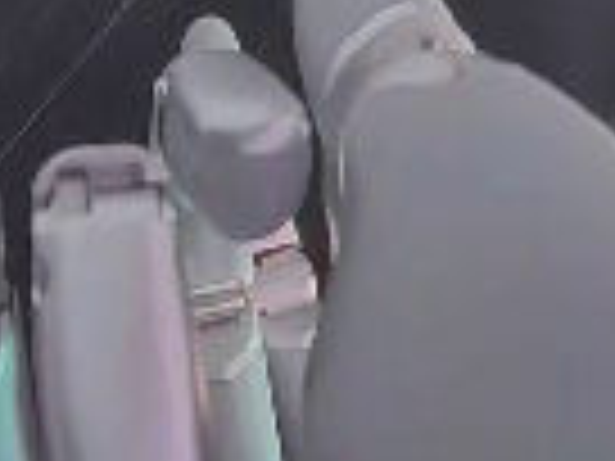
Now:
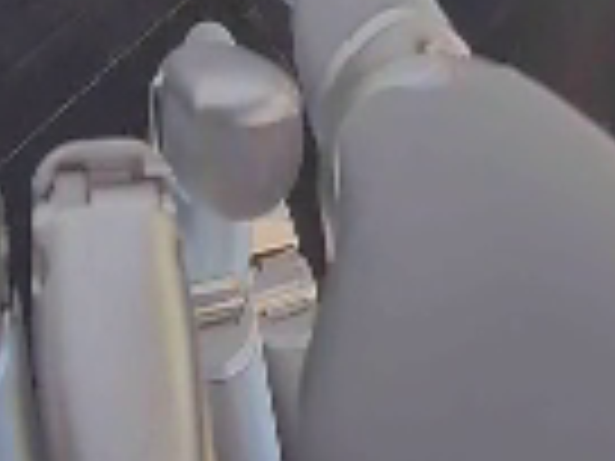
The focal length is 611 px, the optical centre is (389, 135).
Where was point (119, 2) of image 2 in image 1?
out of view
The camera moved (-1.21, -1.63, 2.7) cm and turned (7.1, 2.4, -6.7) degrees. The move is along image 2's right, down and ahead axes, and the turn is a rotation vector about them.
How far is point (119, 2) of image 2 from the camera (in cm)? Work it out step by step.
Match in image 1: out of view, so can't triangulate
Depth ≈ 96.4 cm
